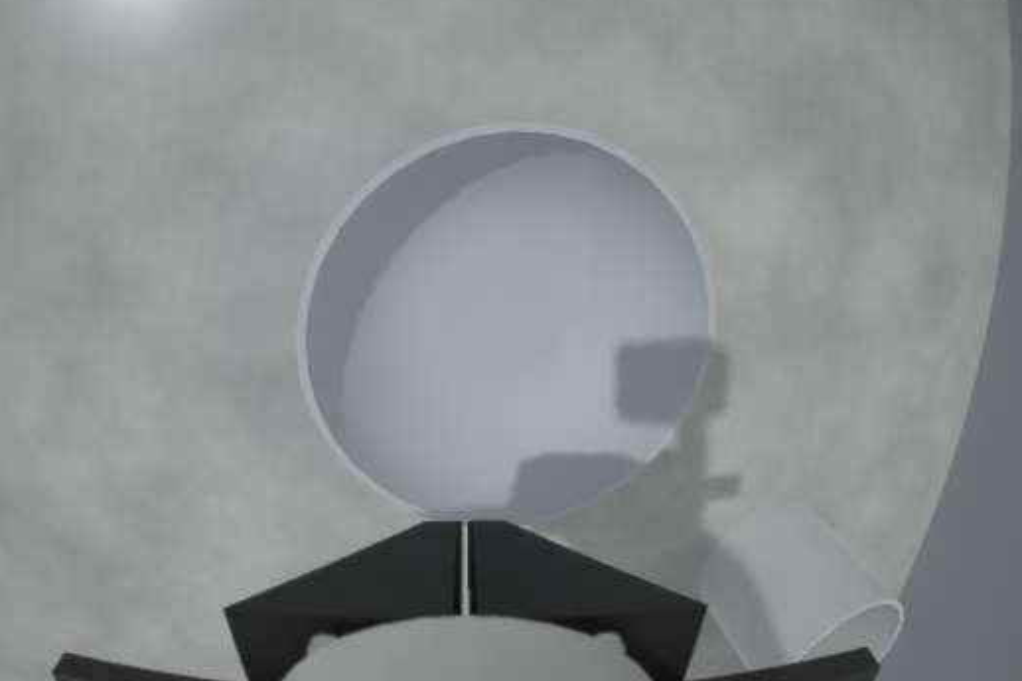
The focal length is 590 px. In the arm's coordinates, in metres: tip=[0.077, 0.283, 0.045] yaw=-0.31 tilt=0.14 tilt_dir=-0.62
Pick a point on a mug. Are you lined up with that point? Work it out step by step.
Mug: pixel (796, 591)
Spot straight below the gripper: (420, 341)
Error right in the picture: about 0.177 m
Error up in the picture: about -0.120 m
Picture right, in the arm's axes = (cos(yaw), sin(yaw)) = (cos(-0.31), sin(-0.31)) = (0.952, -0.305)
Picture up, in the arm's axes = (-sin(yaw), cos(yaw)) = (0.305, 0.952)
Move = error right * picture right + error up * picture up = 0.177 * (0.952, -0.305) + (-0.120) * (0.305, 0.952) = (0.132, -0.168) m
Goal = tip + move = (0.077, 0.283) + (0.132, -0.168) = (0.209, 0.115) m
Length of the move = sqrt(0.132^2 + (-0.168)^2) = 0.214 m
Lined up (within 0.02 m)? 0.214 >= 0.02, so no
